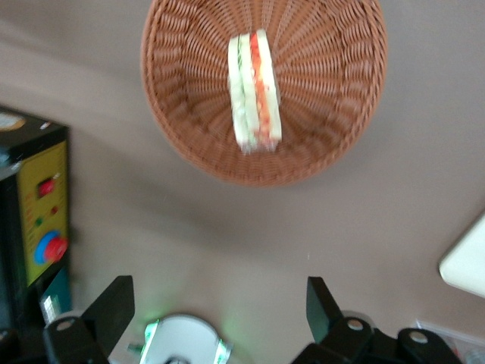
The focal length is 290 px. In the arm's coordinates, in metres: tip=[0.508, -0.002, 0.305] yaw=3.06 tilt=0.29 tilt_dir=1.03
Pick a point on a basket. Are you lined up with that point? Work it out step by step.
Basket: at (329, 45)
Spot straight below the gripper: (261, 136)
Error right in the image: about 0.085 m
Error up in the image: about 0.123 m
Image right, in the arm's axes = (cos(yaw), sin(yaw)) = (cos(3.06), sin(3.06)) = (-0.997, 0.082)
Image up, in the arm's axes = (-sin(yaw), cos(yaw)) = (-0.082, -0.997)
Move = error right * image right + error up * image up = 0.085 * (-0.997, 0.082) + 0.123 * (-0.082, -0.997) = (-0.095, -0.116) m
Goal = tip + move = (0.508, -0.002) + (-0.095, -0.116) = (0.413, -0.118) m
Distance to move = sqrt((-0.095)^2 + (-0.116)^2) = 0.150 m
Lined up (within 0.02 m)? 0.150 >= 0.02, so no
